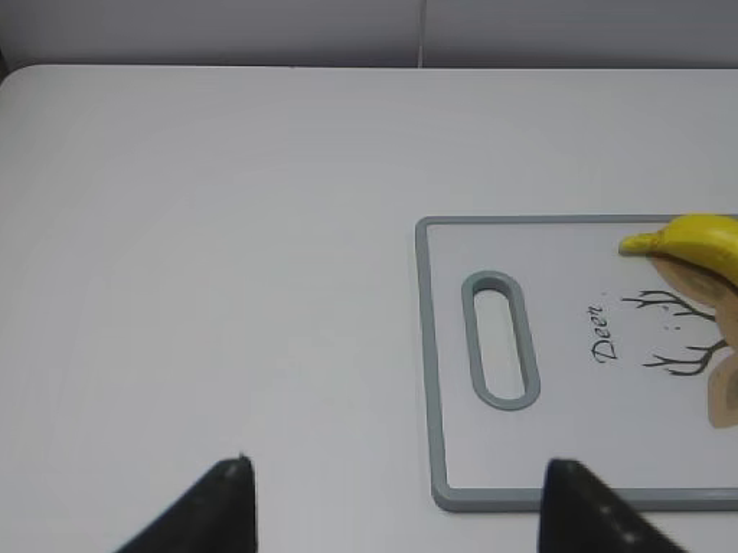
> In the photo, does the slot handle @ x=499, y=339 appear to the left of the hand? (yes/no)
no
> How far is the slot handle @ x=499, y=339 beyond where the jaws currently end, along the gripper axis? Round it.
31 centimetres
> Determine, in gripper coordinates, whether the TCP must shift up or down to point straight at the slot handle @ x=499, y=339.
down
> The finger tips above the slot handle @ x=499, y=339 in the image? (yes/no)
no
